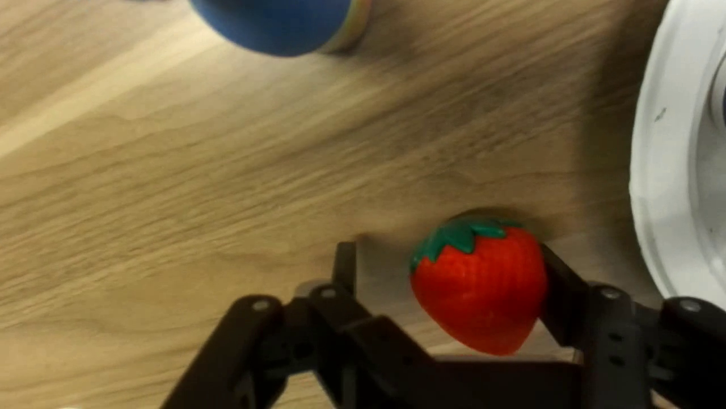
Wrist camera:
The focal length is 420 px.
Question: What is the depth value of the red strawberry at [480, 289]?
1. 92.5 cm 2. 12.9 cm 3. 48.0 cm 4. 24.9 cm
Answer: 2

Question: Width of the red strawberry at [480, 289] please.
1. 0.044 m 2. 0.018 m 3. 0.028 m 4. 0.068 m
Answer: 1

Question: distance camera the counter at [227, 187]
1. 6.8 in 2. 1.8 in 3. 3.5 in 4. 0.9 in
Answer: 1

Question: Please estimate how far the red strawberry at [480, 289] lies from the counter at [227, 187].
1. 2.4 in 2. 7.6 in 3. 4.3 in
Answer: 3

